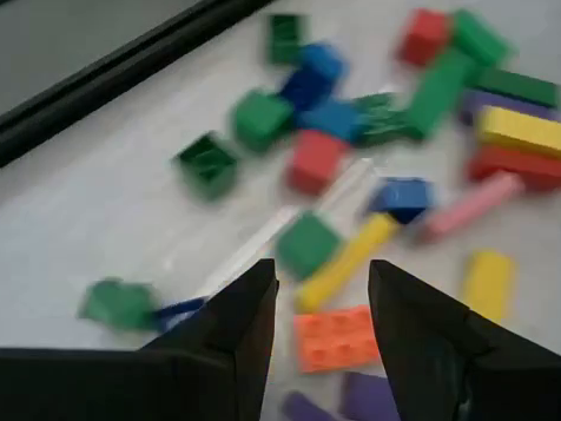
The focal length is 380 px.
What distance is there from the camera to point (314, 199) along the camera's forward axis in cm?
27.3

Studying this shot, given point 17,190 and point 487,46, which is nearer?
point 17,190

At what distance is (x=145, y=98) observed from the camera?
0.289 metres

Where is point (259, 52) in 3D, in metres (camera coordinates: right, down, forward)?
(-0.017, -0.130, 0.316)

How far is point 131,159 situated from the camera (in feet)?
0.885

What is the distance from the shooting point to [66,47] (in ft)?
0.964

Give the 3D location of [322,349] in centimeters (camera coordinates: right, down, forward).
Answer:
(2.4, 7.9, 21.5)

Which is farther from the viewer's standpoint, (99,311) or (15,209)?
(15,209)

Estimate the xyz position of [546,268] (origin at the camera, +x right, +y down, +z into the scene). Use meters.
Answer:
(0.190, 0.041, 0.271)

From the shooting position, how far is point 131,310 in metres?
0.202

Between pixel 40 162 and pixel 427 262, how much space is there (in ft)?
0.909

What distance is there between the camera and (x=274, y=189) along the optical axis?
0.272m

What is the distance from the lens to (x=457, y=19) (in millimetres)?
330

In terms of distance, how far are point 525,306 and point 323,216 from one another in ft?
0.493

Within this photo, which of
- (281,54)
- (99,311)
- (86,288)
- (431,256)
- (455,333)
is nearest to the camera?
(455,333)

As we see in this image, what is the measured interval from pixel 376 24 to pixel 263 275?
0.320 metres

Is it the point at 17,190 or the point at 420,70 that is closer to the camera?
the point at 17,190

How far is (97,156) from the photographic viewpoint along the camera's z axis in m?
0.268

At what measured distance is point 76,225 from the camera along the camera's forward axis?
24.9cm

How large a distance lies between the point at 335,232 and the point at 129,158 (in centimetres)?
15.4

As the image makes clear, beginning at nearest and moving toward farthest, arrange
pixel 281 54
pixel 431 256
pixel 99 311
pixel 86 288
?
pixel 99 311, pixel 86 288, pixel 431 256, pixel 281 54

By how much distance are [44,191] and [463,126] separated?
317mm

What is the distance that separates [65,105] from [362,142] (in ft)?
0.703
